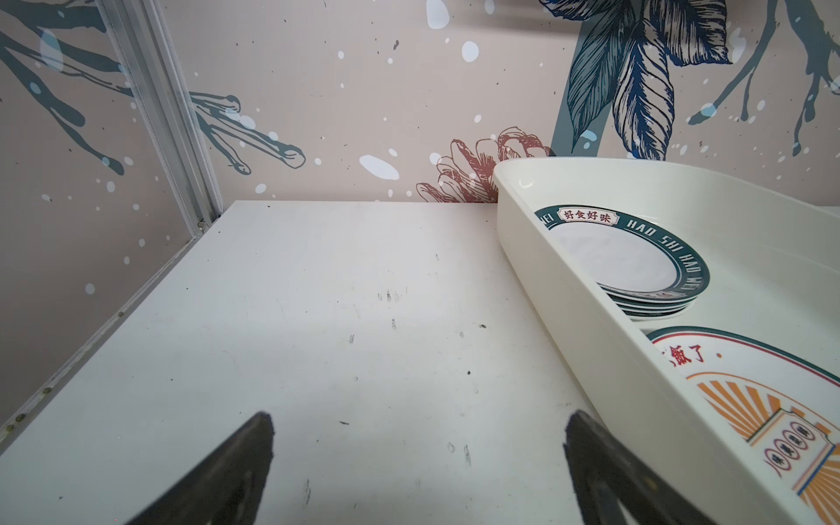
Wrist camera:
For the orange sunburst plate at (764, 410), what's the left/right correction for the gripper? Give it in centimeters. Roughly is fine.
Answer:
Right: 24cm
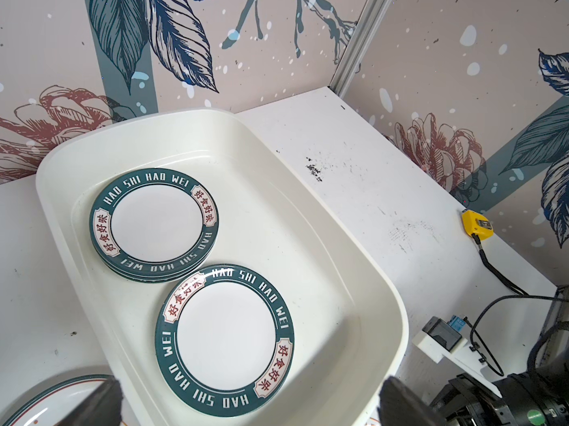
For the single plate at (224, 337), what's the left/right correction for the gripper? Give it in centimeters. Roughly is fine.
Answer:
Left: 3cm
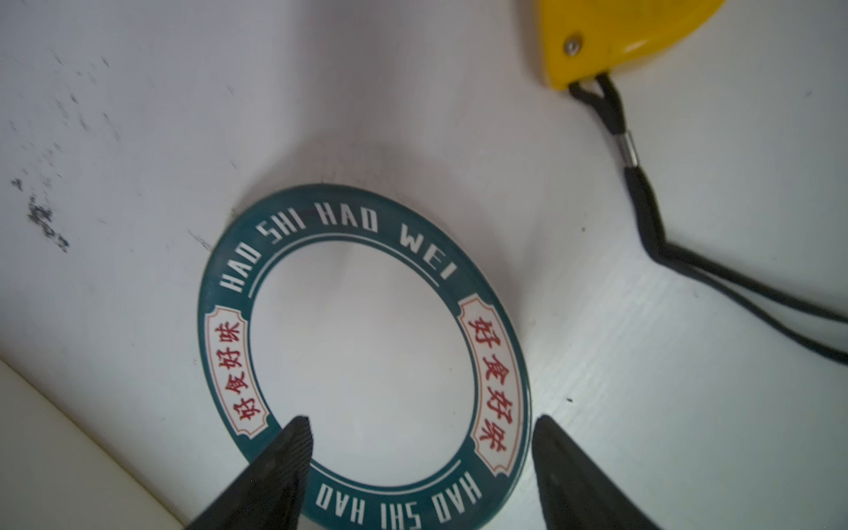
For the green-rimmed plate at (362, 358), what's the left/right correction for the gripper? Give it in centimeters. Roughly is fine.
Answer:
Left: 3cm
